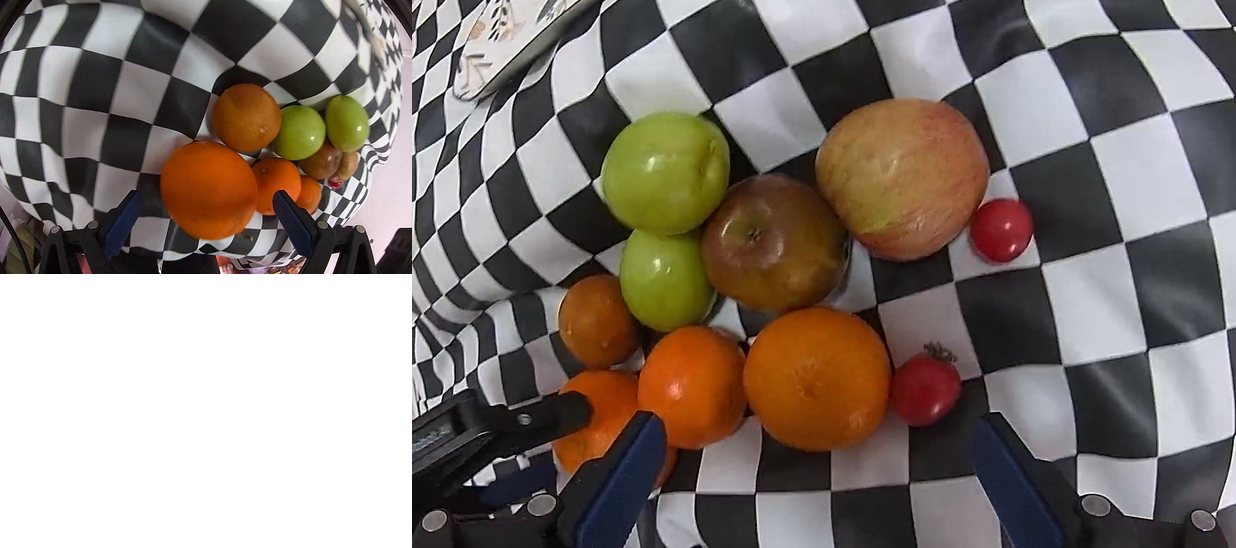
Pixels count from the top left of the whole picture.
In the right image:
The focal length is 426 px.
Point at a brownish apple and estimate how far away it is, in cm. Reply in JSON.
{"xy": [776, 244], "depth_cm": 14.5}
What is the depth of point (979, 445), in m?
0.103
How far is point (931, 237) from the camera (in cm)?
13.5
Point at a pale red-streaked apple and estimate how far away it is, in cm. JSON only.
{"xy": [904, 178], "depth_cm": 12.5}
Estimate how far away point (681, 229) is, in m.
0.152
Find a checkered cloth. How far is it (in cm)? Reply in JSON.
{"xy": [1129, 123], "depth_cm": 10.6}
